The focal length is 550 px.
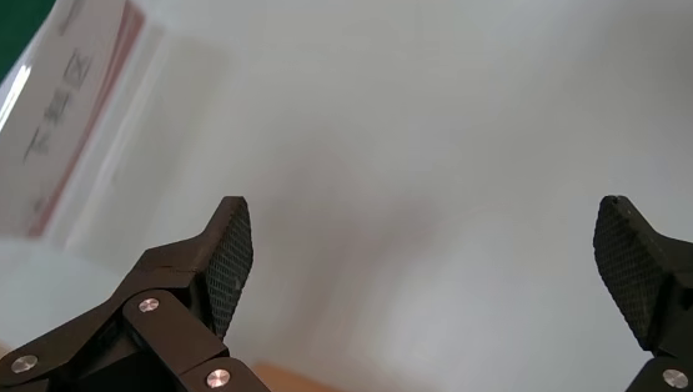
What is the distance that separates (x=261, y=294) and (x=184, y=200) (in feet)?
0.320

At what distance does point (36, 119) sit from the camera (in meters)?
0.378

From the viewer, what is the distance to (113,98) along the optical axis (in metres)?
0.443

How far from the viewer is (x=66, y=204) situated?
0.443 metres

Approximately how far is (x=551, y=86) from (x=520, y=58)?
3.7cm

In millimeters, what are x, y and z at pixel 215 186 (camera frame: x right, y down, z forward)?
(-106, -8, 447)

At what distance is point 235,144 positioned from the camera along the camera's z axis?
1.480 ft

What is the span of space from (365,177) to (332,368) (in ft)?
0.515

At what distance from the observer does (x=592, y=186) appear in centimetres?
46.6

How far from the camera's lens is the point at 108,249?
0.438 m

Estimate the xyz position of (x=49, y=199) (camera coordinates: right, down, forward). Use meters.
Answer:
(-0.228, 0.002, 0.430)

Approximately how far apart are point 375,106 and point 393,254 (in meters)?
0.125

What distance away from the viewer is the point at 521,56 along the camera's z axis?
465mm

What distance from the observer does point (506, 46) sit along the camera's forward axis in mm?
465

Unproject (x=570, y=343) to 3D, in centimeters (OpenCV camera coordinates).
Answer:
(19.2, 12.7, 45.9)

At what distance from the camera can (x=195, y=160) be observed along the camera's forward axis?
0.448 m

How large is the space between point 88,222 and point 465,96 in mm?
325

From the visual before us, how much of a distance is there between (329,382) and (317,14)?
30.5cm
